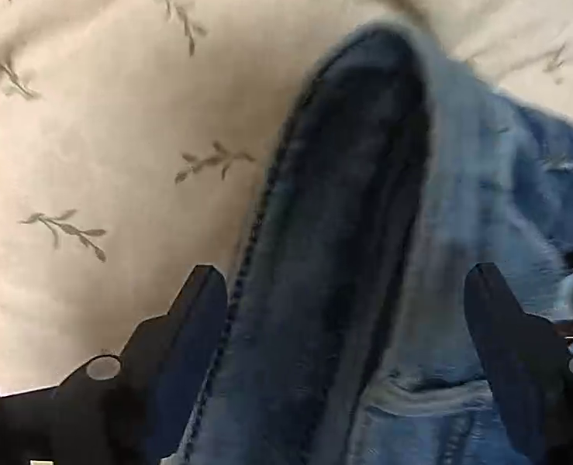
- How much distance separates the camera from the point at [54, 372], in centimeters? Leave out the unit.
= 11.2
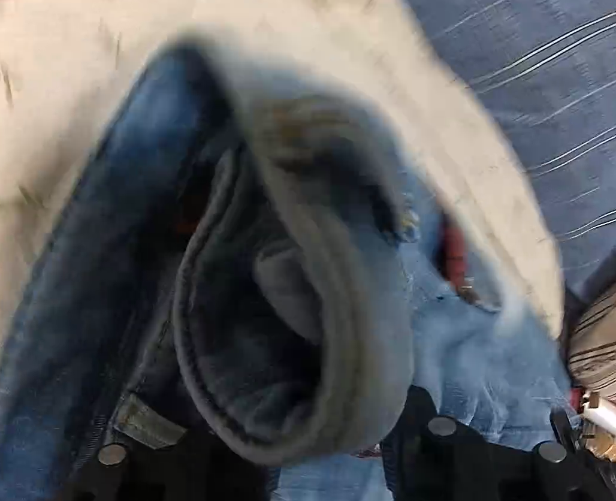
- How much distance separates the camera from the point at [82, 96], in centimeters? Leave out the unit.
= 10.5
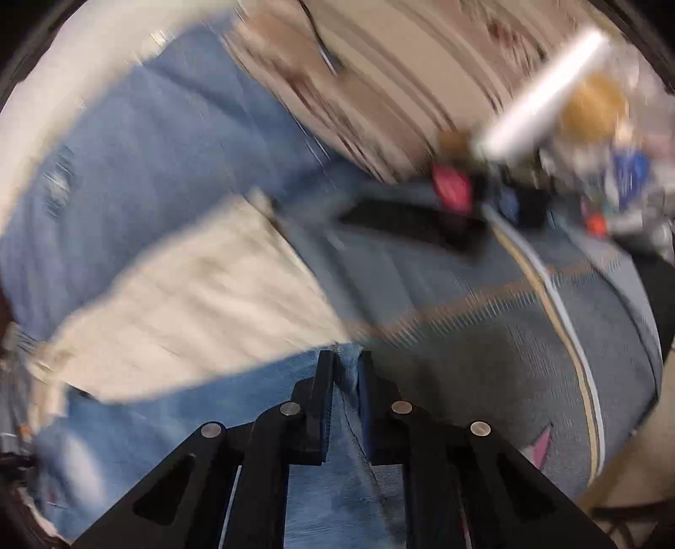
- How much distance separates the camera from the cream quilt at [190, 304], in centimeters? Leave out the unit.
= 25.2
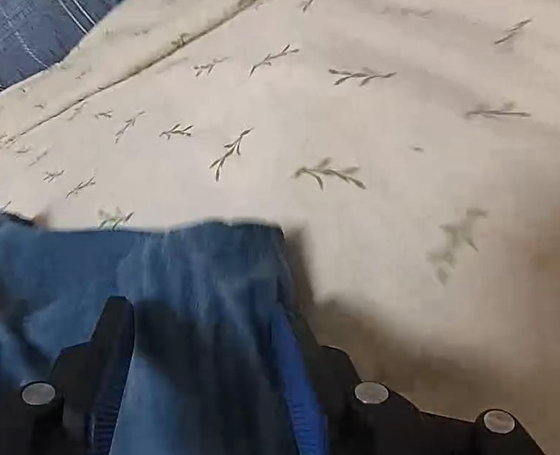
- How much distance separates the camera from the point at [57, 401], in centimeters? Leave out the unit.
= 7.3
